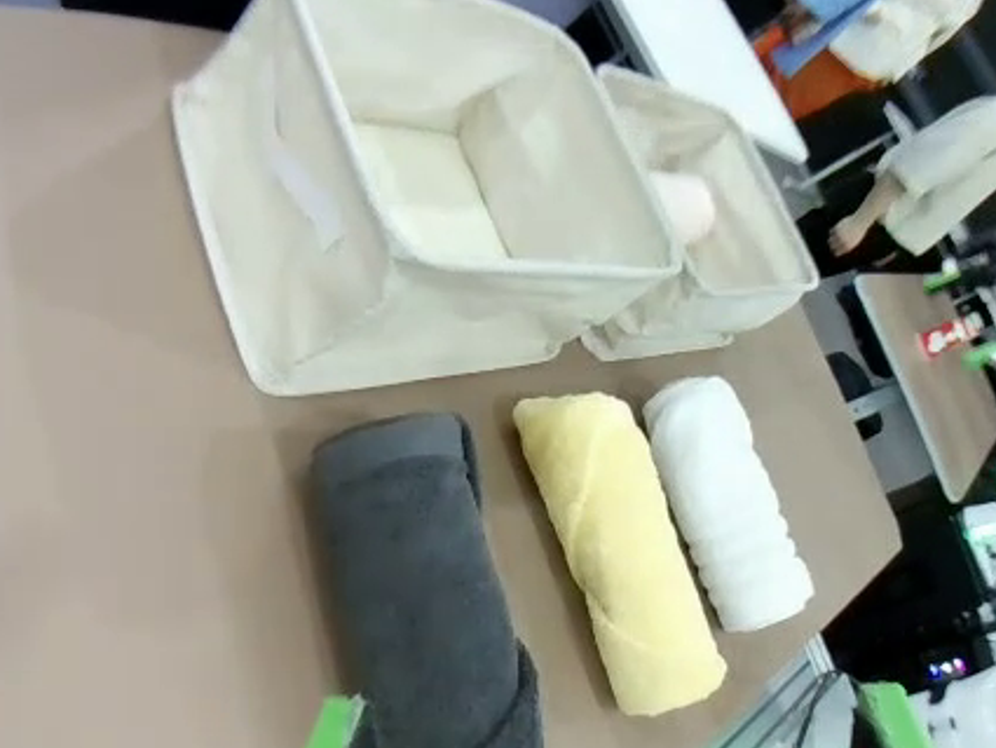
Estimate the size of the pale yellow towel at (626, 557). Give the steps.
Real size ≈ 21.2 cm
Edges: (567, 397), (681, 704)
Apparent size = √((681 − 567)² + (704 − 397)²) = 327 px
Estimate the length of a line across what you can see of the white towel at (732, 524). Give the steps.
Real size ≈ 20.4 cm
Edges: (677, 384), (771, 622)
Apparent size = √((771 − 677)² + (622 − 384)²) = 256 px
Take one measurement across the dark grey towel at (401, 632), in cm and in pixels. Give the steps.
Real size ≈ 8.3 cm
Edges: (343, 649), (504, 605)
Apparent size = √((504 − 343)² + (649 − 605)²) = 167 px
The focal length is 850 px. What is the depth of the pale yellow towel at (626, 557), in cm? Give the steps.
Distance from the camera = focal length × real size / apparent size = 850 × 21.2 / 327 = 55.1 cm
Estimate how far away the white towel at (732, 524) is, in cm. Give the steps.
Distance from the camera = focal length × real size / apparent size = 850 × 20.4 / 256 = 67.7 cm
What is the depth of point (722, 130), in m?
0.855
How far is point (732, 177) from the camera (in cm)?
86.4
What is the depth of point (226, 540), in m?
0.388
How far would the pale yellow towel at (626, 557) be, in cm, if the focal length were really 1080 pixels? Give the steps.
Distance from the camera = focal length × real size / apparent size = 1080 × 21.2 / 327 = 70.0 cm
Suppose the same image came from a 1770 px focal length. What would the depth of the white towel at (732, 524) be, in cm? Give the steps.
Distance from the camera = focal length × real size / apparent size = 1770 × 20.4 / 256 = 141.0 cm
